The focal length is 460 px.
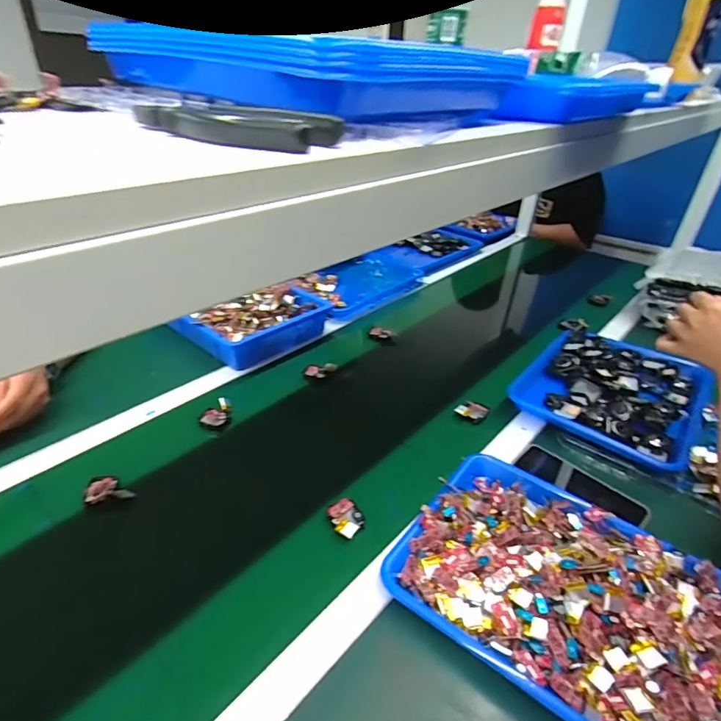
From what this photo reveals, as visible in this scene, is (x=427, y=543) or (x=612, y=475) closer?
(x=427, y=543)

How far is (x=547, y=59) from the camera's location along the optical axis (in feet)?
2.162

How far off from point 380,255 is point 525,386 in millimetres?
667

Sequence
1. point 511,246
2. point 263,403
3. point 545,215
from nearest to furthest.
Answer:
point 263,403
point 511,246
point 545,215

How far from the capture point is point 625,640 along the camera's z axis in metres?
0.418

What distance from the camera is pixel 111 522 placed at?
54.7 cm

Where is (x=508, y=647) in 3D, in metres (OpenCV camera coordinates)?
(0.134, 0.261, 0.414)

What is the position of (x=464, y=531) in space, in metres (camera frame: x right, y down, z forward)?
(0.115, 0.192, 0.512)

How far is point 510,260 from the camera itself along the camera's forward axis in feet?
5.131

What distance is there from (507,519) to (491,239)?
3.573 feet

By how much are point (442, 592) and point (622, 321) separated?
0.837m

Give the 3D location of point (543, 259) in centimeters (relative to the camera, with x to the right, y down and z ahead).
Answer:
(68.9, -37.7, 179.8)

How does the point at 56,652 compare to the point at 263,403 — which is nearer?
the point at 56,652

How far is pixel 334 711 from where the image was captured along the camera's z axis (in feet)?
1.271

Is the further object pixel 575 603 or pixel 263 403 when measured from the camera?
pixel 263 403

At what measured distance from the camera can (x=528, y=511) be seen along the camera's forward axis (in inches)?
20.74

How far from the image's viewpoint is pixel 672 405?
756 mm

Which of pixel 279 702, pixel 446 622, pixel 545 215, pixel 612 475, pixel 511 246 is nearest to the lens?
pixel 279 702

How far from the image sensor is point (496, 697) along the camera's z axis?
390 millimetres

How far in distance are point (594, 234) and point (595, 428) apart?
131.4 centimetres

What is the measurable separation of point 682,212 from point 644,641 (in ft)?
4.038

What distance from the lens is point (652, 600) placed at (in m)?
0.450

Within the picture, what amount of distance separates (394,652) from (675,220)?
1.365 metres
